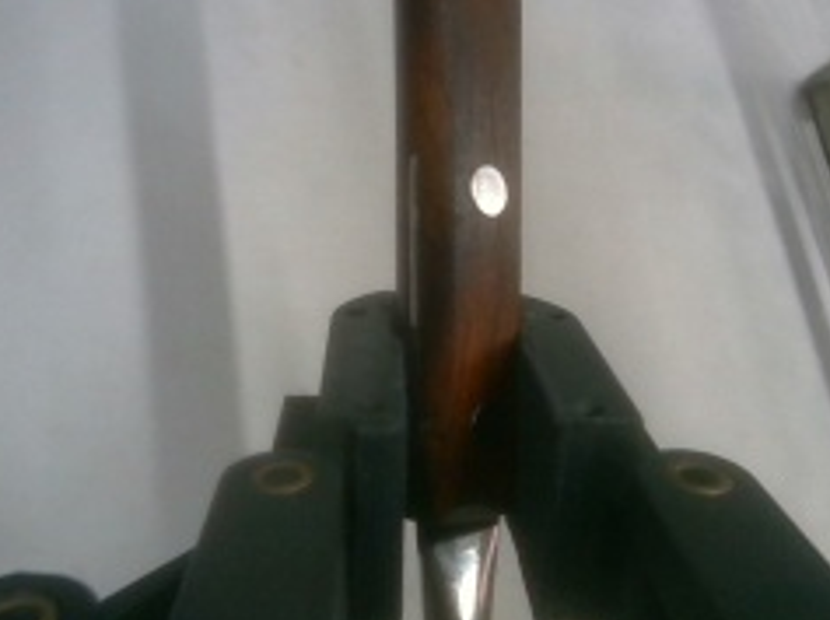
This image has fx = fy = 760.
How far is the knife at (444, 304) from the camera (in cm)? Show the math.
Real size ~ 1.3 cm
Edge pixels: (401, 305), (520, 304)
Size in pixels = sqrt((520 - 401)**2 + (305 - 304)**2) = 119 px
Depth = focal length * real size / size in pixels = 760 * 1.3 / 119 = 8.3 cm
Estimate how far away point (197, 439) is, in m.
0.137
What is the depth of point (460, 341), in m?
0.081
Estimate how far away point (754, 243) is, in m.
0.202
